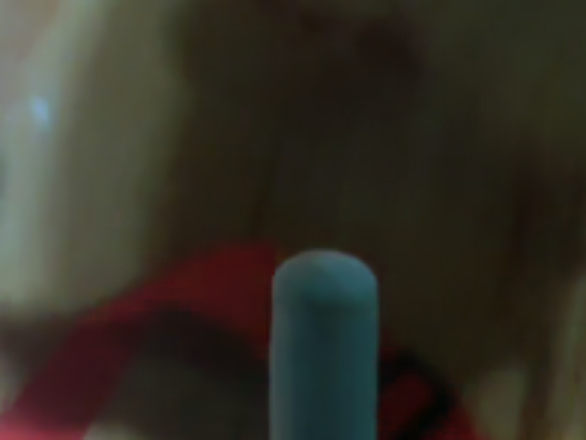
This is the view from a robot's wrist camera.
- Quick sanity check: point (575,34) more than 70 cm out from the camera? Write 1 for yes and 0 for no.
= 0
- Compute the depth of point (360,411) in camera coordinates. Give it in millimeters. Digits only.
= 166
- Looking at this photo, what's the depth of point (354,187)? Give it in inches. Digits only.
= 14.3
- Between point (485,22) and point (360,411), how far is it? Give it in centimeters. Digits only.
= 21.9
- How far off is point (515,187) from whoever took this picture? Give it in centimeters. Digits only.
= 37.5
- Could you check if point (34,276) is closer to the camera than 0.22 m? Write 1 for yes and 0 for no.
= 0
